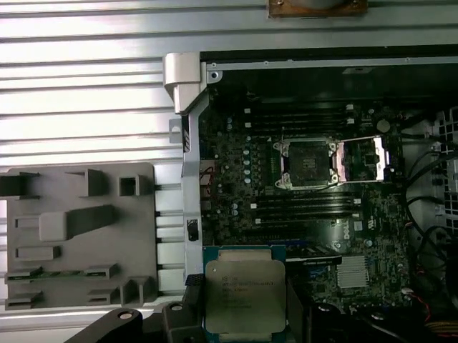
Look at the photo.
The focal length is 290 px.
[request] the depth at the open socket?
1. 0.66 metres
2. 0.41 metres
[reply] 2.
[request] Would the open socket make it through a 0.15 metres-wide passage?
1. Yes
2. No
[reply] 1.
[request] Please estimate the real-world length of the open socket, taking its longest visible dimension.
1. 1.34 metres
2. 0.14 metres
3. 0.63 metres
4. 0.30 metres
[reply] 2.
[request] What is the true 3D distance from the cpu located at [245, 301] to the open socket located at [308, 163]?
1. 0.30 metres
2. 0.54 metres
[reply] 1.
